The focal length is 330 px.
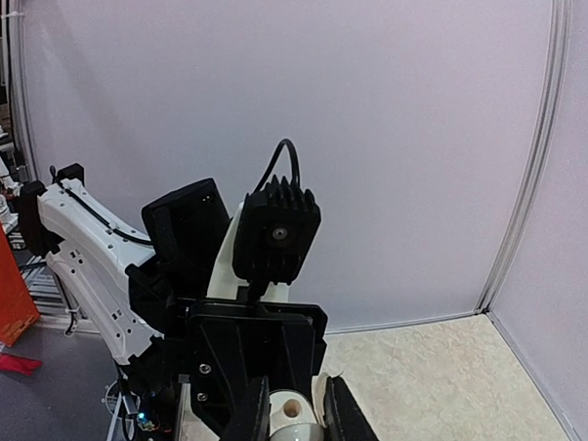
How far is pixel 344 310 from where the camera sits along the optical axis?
0.727m

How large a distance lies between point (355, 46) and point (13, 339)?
907mm

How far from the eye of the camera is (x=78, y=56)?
41.9 centimetres

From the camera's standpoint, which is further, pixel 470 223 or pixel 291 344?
pixel 470 223

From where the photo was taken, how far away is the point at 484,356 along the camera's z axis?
60.9 centimetres

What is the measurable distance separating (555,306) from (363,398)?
0.447 m

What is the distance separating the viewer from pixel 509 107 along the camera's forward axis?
1.781 feet

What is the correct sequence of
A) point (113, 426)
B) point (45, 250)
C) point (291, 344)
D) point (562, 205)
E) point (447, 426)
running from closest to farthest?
point (291, 344) → point (45, 250) → point (113, 426) → point (447, 426) → point (562, 205)

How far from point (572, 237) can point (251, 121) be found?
2.127ft

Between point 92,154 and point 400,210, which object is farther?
point 400,210

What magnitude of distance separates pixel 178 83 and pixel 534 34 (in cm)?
67.7

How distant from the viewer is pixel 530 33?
46.9cm

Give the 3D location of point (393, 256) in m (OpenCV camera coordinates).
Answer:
(0.207, 0.074, 0.673)

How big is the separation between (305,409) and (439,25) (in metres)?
0.584

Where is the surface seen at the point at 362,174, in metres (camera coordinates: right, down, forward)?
(0.122, -0.082, 0.579)

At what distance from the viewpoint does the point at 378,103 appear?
1.712 ft

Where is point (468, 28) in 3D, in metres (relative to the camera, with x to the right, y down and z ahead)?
(0.308, -0.338, 0.465)

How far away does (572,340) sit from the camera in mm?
474

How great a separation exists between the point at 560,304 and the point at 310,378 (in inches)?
26.23

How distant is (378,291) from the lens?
2.336 feet

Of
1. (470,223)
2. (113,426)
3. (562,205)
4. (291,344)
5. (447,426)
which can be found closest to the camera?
(291,344)

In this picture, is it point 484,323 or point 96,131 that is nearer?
point 96,131

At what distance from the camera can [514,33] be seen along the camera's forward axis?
0.469 metres
